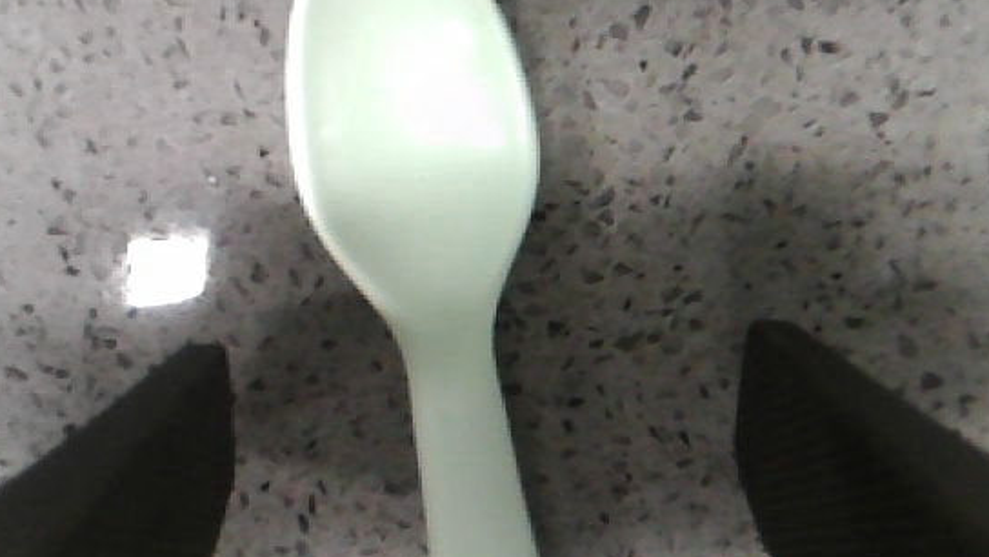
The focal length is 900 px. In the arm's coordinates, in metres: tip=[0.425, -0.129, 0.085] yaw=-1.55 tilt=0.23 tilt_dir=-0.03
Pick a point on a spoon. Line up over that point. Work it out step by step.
Spoon: pixel (411, 117)
Going straight down, the gripper lands at: (484, 390)
Gap right in the image ≈ -0.010 m
Gap up in the image ≈ 0.036 m
Image right, in the arm's axes = (cos(yaw), sin(yaw)) = (cos(-1.55), sin(-1.55)) = (0.021, -1.000)
Image up, in the arm's axes = (-sin(yaw), cos(yaw)) = (1.000, 0.021)
Move = gap right · image right + gap up · image up = -0.010 · (0.021, -1.000) + 0.036 · (1.000, 0.021) = (0.036, 0.011) m
Target = tip + move = (0.425, -0.129) + (0.036, 0.011) = (0.461, -0.118) m
Distance to move = √(0.036² + 0.011²) = 0.038 m
Lined up already (within 0.02 m)? 0.038 ≥ 0.02, so no
